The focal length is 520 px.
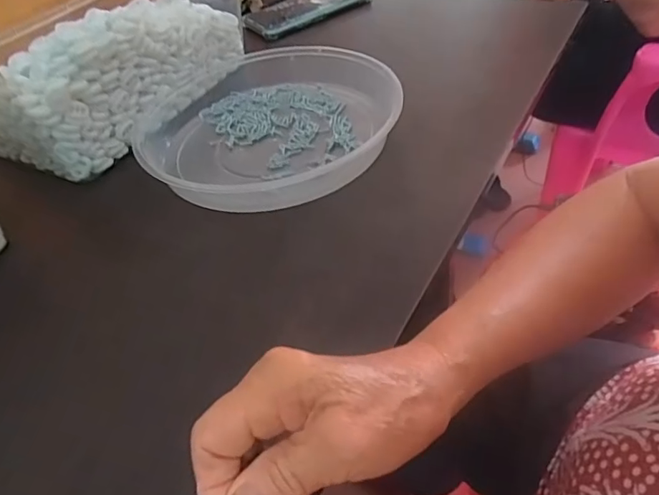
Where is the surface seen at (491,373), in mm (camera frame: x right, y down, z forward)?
(77, 60, 247)

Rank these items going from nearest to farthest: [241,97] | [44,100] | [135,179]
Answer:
[44,100] < [135,179] < [241,97]

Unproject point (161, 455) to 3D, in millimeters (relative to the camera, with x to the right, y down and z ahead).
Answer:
(-103, 127, 317)

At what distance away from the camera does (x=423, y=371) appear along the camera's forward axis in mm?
226

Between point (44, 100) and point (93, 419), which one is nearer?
point (93, 419)

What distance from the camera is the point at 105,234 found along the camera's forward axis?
16.96 inches

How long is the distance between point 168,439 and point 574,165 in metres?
0.975

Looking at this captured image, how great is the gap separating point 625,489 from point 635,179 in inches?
6.71

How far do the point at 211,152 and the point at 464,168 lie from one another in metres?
0.233

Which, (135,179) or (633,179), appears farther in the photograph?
(135,179)

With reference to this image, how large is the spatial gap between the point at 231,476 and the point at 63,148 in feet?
1.168

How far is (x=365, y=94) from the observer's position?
52.4 centimetres

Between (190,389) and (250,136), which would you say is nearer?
(190,389)

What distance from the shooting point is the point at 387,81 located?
0.490 meters

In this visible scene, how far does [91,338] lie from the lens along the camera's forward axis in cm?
36.0

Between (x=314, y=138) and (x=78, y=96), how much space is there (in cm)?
20.6

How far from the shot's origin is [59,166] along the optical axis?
474 mm

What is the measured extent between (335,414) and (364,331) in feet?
0.429

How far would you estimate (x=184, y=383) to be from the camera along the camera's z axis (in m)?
0.338

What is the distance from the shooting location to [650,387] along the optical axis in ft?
1.011

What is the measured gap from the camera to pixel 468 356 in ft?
0.783

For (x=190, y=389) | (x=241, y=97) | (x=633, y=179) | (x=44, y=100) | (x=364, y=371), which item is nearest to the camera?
(x=364, y=371)

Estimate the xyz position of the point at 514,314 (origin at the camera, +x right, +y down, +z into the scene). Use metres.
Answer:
(0.092, 0.033, 0.258)
